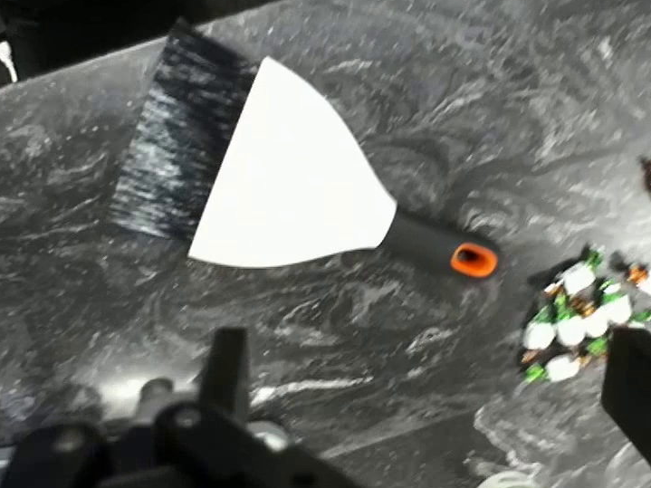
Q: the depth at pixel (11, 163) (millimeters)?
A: 471 millimeters
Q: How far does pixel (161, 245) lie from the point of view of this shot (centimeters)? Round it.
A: 51 centimeters
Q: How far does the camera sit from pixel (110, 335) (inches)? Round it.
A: 20 inches
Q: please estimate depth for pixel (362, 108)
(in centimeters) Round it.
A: 52 centimeters
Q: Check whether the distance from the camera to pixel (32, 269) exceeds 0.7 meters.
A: no
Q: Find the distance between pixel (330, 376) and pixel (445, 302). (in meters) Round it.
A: 0.12 meters
